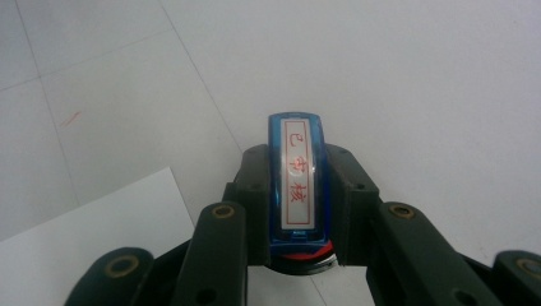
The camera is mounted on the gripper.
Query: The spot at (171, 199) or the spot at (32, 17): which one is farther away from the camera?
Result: The spot at (32, 17).
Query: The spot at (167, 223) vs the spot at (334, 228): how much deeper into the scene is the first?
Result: 63 mm.
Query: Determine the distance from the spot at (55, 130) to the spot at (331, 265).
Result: 175 mm.
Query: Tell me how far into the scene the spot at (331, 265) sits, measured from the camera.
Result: 135 mm.
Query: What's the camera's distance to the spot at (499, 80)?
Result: 191 mm.
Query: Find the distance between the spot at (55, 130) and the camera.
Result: 165 mm.
